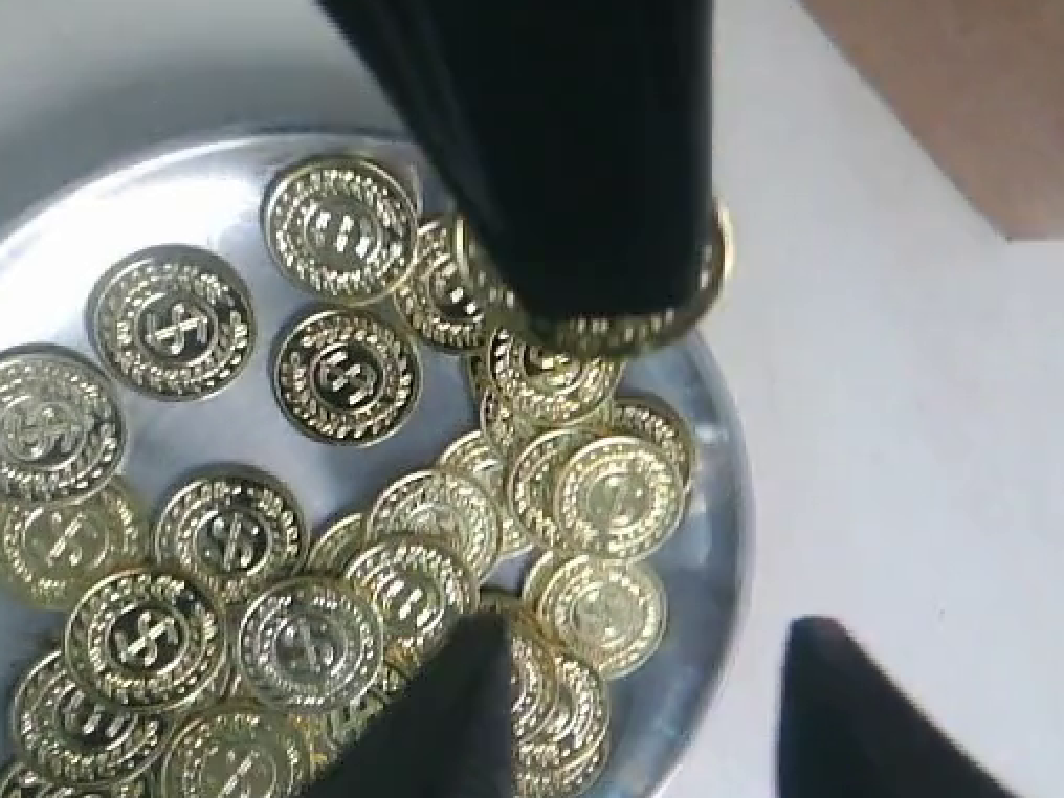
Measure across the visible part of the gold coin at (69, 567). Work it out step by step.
Actual size ≈ 2.2 cm
Edges: (58, 505), (75, 602)
Size in pixels = sqrt((75 - 58)^2 + (602 - 505)^2) = 98 px
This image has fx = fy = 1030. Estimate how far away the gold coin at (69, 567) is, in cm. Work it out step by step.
Depth = focal length * actual size / size in pixels = 1030 * 2.2 / 98 = 23.1 cm
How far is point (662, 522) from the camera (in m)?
0.268
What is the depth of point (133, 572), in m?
0.238
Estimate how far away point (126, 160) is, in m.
0.220
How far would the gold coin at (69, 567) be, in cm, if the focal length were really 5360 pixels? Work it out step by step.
Depth = focal length * actual size / size in pixels = 5360 * 2.2 / 98 = 120.3 cm
